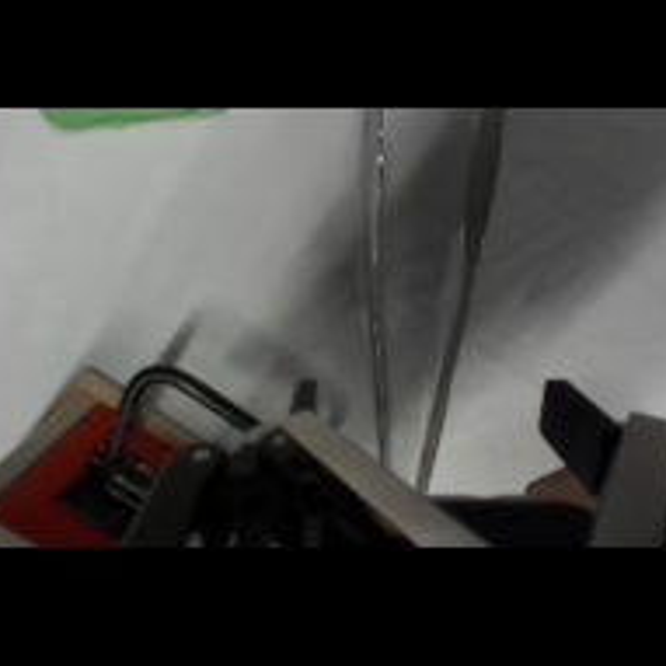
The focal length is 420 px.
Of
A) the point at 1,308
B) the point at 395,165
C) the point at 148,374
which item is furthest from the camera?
the point at 1,308

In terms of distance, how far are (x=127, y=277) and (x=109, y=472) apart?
9.8 cm

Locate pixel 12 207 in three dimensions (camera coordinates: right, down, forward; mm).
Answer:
(-160, -63, 215)

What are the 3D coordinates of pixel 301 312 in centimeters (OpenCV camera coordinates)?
(-1.7, -1.2, 23.2)

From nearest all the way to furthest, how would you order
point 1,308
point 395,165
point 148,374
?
point 148,374, point 395,165, point 1,308

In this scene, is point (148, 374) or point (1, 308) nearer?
point (148, 374)

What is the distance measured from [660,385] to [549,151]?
15.6 cm

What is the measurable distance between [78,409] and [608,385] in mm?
298

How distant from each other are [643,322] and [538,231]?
0.085 metres

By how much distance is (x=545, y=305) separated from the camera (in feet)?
0.762

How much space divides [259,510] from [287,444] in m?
0.017

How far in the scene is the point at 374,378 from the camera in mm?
244

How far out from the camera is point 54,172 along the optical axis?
8.29 inches

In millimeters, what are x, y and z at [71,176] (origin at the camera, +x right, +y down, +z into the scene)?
(-128, -77, 211)

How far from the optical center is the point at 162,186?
0.213 m

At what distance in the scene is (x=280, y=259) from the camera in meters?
0.224

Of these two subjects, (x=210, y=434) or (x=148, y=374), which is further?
(x=210, y=434)

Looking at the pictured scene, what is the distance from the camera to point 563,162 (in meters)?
0.211

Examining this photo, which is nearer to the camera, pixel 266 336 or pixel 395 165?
pixel 395 165

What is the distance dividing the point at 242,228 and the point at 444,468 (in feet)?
0.615

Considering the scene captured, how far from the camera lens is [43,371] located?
241mm

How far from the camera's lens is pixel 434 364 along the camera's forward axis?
9.53 inches

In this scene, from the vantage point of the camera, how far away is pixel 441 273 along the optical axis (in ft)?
0.744
